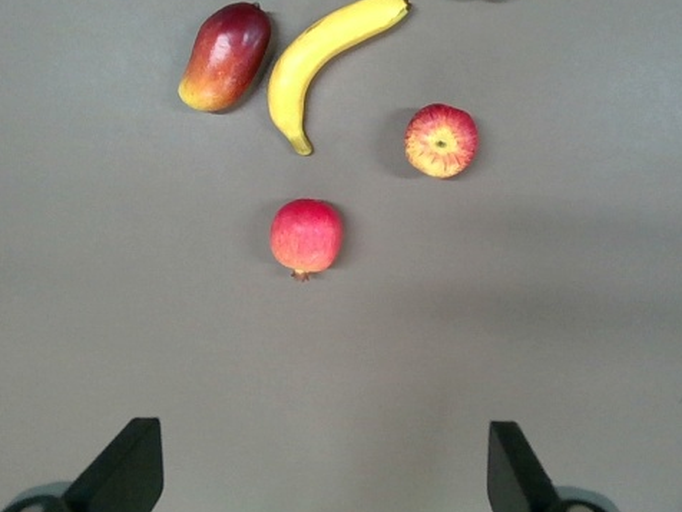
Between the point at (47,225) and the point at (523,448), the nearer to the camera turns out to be the point at (523,448).
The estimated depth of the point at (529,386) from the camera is 65 cm.
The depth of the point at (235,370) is 68 cm.
